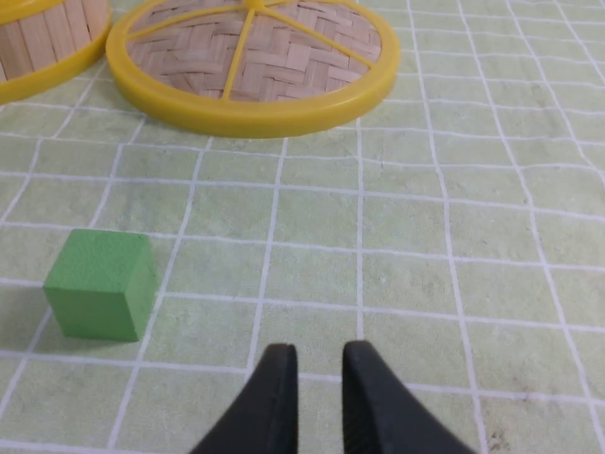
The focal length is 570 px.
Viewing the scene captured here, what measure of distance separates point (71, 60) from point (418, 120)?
25.9 cm

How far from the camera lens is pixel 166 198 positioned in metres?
0.33

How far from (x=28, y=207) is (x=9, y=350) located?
0.10 metres

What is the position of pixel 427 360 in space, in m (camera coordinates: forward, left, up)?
(0.258, -0.056, -0.061)

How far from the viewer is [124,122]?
1.283 ft

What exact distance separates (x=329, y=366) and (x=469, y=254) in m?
0.11

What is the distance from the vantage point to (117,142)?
371 mm

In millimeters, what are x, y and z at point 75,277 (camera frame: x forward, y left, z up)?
(239, 95, -21)

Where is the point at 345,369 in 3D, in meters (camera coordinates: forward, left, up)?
(0.105, -0.008, -0.026)

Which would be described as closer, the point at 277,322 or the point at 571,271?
the point at 277,322

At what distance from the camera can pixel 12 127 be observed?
38.1 centimetres

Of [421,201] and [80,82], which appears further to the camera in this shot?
[80,82]

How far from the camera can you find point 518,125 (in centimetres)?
40.5

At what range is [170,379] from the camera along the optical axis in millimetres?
246

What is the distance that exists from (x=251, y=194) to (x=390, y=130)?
0.384ft

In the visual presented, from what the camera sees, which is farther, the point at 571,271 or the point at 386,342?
the point at 571,271

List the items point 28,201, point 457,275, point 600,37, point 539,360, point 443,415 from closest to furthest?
point 443,415, point 539,360, point 457,275, point 28,201, point 600,37

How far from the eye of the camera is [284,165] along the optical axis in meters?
0.36

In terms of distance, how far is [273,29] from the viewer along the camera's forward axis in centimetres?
42.7

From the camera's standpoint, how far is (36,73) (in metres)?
0.41

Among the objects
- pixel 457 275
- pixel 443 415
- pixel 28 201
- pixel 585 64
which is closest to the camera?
pixel 443 415

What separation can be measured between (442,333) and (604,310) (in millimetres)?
84

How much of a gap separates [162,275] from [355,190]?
12.5 centimetres
